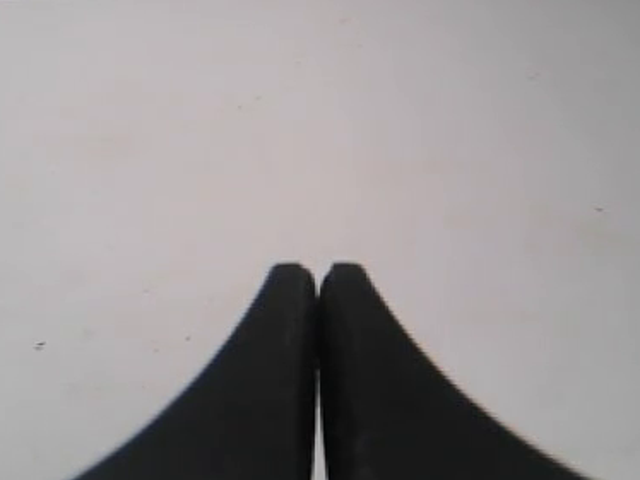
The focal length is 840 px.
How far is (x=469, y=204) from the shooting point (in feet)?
1.358

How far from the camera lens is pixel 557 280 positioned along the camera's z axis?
0.371m

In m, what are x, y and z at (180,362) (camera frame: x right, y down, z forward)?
(-0.058, 0.051, 0.358)

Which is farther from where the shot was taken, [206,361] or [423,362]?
[206,361]

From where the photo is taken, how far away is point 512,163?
0.436 m

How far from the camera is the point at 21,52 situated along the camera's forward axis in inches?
22.99

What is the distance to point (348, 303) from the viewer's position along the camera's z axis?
0.104m

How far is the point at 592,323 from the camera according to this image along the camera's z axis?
35.2 centimetres

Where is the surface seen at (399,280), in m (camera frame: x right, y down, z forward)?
(0.035, 0.018, 0.380)

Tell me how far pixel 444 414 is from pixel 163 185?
0.385 meters

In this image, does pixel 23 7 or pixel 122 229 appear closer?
pixel 122 229

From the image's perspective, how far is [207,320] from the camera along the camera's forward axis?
374 millimetres

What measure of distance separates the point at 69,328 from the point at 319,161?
6.12 inches

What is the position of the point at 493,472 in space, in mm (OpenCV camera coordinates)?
(13, 18, 68)

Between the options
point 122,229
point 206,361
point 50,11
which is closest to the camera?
point 206,361

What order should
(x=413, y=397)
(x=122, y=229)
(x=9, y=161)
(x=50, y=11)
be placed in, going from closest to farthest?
(x=413, y=397) → (x=122, y=229) → (x=9, y=161) → (x=50, y=11)

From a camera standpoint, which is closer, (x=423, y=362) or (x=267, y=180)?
(x=423, y=362)

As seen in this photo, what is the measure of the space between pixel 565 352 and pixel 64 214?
25.6 cm

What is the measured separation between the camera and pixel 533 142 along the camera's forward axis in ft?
1.465

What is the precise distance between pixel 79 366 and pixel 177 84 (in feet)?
0.741

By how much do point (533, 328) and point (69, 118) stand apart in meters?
0.308

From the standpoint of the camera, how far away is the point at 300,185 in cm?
43.8

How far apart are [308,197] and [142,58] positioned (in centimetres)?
19.9
